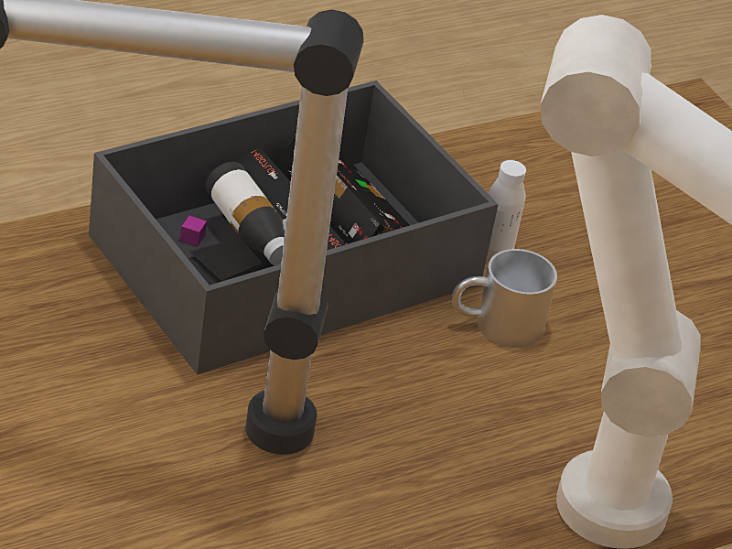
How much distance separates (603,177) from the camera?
79.42 inches

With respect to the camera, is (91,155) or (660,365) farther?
(91,155)

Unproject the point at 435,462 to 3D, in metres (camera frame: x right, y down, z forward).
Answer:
(0.073, 0.200, 2.335)

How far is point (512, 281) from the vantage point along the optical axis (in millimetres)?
2530

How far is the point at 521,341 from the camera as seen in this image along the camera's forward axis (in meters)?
2.49

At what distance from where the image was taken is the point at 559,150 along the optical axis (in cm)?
280.0

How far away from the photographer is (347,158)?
2.62 metres

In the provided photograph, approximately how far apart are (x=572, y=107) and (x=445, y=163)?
60.4 centimetres

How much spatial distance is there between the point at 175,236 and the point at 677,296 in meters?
0.60

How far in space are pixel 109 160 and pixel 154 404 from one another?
307 mm

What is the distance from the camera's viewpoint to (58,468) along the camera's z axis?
225.6 cm

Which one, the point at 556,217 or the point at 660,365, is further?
the point at 556,217

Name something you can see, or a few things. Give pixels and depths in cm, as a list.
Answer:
- mug (511, 297): 245.0 cm
- block (193, 231): 254.1 cm

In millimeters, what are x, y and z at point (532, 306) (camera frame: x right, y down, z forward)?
(186, 36, 2458)

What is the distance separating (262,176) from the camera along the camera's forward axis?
2.53 metres

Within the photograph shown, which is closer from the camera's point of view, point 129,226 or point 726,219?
point 726,219

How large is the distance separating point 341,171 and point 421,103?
155.2cm

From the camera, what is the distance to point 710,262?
2.66 metres
